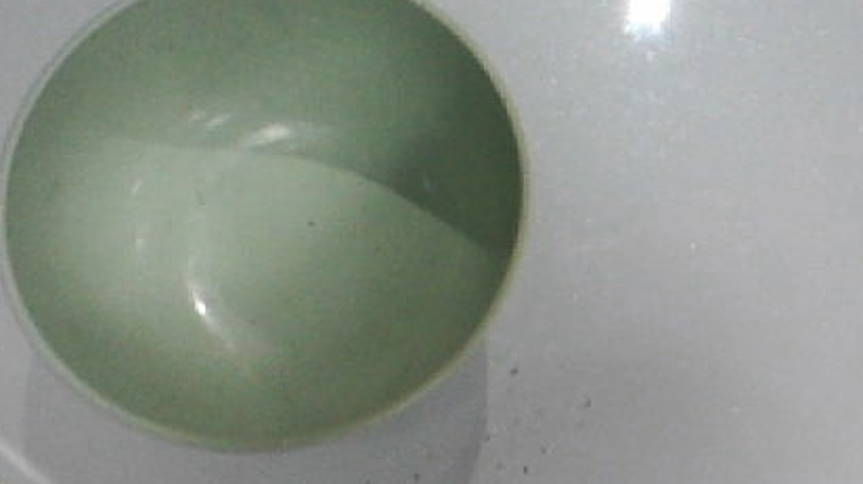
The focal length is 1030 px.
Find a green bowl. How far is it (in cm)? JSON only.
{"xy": [260, 202], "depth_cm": 31.1}
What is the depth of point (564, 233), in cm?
32.6
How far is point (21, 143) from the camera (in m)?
0.261
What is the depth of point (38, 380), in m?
0.311
